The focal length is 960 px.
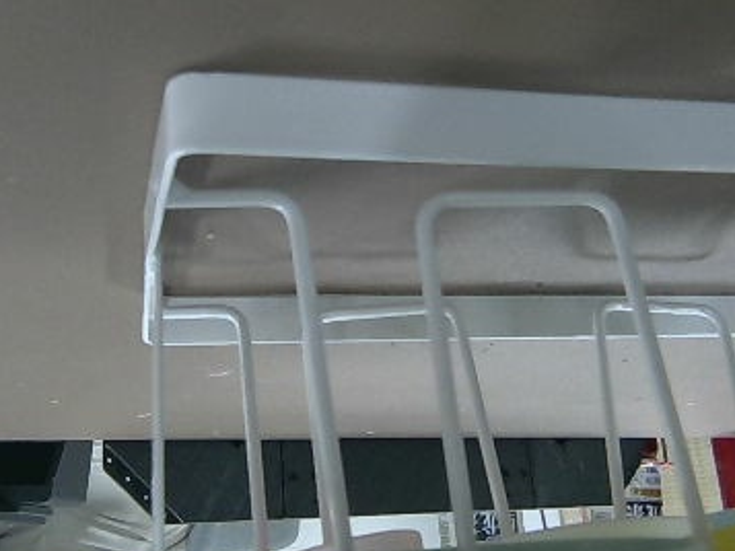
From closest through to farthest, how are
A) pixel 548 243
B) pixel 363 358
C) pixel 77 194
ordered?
pixel 77 194 → pixel 548 243 → pixel 363 358

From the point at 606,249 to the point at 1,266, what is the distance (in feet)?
0.53

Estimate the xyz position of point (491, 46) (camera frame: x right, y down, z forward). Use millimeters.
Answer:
(20, -38, 157)

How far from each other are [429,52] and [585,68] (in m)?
0.03

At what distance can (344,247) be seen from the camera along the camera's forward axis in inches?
9.71

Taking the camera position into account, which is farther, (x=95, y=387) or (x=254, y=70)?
(x=95, y=387)

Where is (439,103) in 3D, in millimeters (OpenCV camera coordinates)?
(13, -30, 167)

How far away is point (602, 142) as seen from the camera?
17.3cm

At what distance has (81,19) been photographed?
14.0cm

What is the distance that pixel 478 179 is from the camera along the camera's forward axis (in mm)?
208

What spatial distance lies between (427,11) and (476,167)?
60mm

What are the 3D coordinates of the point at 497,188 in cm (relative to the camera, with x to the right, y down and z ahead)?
(2.9, -2.0, 21.4)

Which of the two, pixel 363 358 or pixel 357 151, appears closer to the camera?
pixel 357 151

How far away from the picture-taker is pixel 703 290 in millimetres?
313

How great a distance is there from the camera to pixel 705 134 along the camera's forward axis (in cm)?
17.9

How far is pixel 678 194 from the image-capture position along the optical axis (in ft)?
0.74

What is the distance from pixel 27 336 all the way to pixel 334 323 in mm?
102

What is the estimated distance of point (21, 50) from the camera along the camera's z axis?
0.15m

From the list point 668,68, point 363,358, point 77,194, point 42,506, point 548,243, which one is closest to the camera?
point 668,68

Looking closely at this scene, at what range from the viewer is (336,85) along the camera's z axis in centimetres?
16.3

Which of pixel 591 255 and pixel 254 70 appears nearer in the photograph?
pixel 254 70

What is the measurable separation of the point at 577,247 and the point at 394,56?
120mm
